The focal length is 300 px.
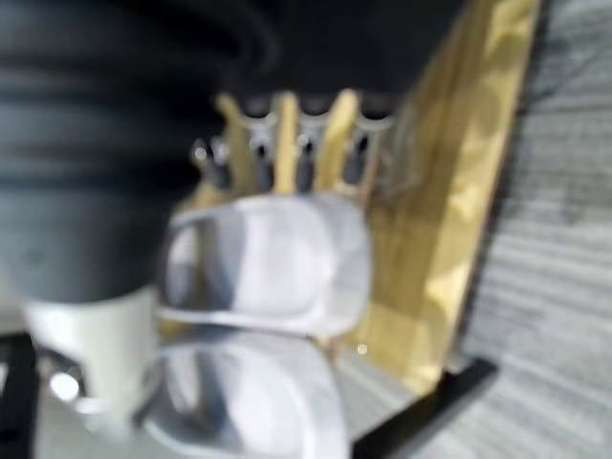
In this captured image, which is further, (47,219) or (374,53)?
(374,53)

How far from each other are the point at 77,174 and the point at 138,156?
0.01 metres

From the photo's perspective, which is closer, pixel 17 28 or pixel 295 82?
pixel 17 28

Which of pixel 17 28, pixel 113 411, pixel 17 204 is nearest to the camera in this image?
pixel 17 28

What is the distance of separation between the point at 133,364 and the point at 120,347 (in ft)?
0.04

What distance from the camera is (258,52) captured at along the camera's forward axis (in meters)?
0.07

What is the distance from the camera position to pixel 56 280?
3.15 inches

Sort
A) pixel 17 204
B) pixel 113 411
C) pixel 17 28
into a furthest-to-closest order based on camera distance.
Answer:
pixel 113 411, pixel 17 204, pixel 17 28

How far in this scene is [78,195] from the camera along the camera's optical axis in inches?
2.62

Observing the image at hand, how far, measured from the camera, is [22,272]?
0.253 feet

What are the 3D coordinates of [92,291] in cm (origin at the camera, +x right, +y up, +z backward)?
(-5.6, -1.3, -8.5)

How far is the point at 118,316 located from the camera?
0.09 metres

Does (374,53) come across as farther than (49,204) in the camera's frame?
Yes

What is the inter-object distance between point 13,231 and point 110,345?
46 millimetres

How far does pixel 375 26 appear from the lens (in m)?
0.09

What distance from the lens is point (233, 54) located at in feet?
0.21

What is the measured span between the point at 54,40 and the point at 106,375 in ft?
0.33

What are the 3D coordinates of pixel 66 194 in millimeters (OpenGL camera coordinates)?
(-49, 11, -66)

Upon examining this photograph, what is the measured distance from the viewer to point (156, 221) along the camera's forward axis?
81 millimetres

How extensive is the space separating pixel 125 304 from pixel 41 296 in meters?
0.02

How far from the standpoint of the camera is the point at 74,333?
0.302ft

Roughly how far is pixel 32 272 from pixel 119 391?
5.8 centimetres

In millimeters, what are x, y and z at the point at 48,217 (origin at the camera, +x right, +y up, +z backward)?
(-55, 6, -68)
